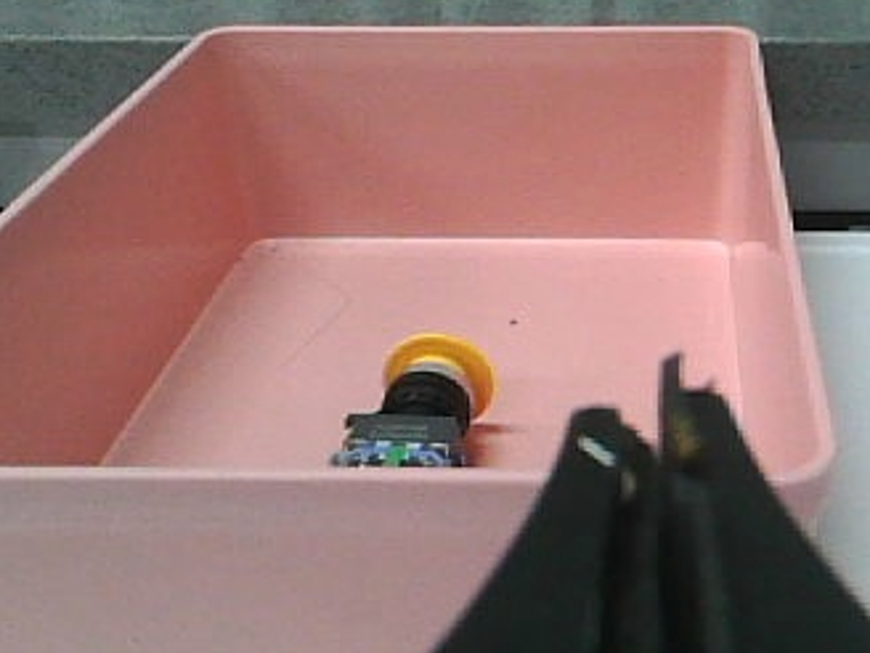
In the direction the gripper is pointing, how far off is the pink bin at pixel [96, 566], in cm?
14.0 centimeters from the fingertips.
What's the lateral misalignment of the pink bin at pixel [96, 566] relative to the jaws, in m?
0.121 meters left, roughly.
